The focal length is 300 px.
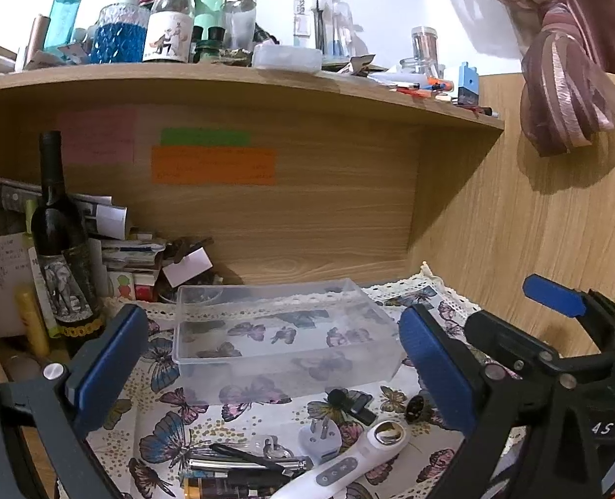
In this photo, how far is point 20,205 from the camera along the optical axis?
0.250 metres

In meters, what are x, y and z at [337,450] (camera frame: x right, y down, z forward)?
(0.033, 0.184, 0.233)

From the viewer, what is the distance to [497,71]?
407 millimetres

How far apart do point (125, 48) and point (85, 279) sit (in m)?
0.259

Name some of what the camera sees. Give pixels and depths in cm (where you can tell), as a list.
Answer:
- clear plastic box (284,337)
- crowded wooden shelf (225,80): 23.6 cm
- butterfly cloth (156,396): 27.9 cm
- small black clip (348,403): 30.3 cm
- white plug adapter (320,438): 24.1 cm
- dark wine bottle (64,243): 24.8 cm

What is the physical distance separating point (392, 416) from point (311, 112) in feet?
1.539

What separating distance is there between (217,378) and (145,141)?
14.29 inches

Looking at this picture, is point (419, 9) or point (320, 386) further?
point (419, 9)

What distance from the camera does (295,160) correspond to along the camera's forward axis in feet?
1.658

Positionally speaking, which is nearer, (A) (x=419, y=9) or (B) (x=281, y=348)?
(B) (x=281, y=348)

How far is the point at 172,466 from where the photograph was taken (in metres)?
0.204

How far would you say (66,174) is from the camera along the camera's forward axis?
0.363 m

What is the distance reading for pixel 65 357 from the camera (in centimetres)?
29.2

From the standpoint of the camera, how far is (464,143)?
1.564 feet

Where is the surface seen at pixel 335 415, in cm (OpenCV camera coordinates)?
(3.5, 18.4, 29.9)

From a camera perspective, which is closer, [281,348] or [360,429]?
[360,429]

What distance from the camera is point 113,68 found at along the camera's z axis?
0.624ft

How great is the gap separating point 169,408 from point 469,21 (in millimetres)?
808
